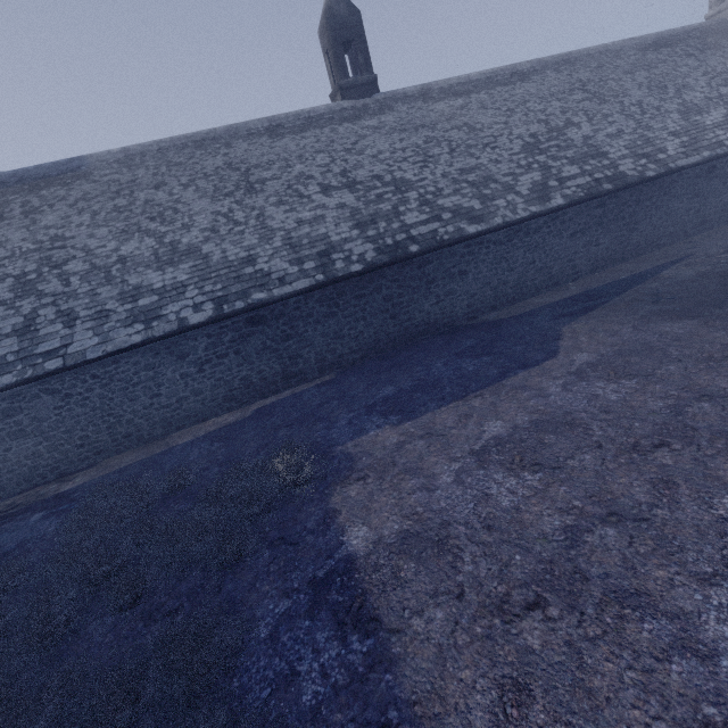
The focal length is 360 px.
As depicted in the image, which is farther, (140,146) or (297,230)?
(140,146)

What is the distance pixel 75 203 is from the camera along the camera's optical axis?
40.4 feet

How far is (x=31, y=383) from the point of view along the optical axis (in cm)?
947

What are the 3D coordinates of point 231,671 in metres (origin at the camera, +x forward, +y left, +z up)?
(4.07, 1.48, -3.44)

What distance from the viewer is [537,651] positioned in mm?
3521

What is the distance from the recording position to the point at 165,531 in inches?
243

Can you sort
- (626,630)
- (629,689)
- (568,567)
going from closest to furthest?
1. (629,689)
2. (626,630)
3. (568,567)

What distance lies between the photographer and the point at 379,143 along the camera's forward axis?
14.5 metres

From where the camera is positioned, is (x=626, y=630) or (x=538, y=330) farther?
(x=538, y=330)

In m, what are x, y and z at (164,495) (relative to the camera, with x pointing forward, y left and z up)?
(7.88, 4.32, -2.84)

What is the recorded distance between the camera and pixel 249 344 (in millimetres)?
10867

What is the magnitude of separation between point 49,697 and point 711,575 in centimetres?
725

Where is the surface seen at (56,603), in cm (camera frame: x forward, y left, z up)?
(534, 452, -352)

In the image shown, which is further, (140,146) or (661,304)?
(140,146)

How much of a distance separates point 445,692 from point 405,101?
19.5m

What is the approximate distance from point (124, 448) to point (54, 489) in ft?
5.82

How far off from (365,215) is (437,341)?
4.89 meters

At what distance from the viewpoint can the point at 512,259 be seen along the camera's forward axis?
507 inches

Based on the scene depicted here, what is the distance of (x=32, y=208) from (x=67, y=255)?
113 inches

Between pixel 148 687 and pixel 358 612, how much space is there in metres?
2.32

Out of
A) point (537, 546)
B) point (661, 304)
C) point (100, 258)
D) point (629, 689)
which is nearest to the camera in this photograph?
point (629, 689)

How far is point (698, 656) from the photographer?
317 cm

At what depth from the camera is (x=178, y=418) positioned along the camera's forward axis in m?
10.8
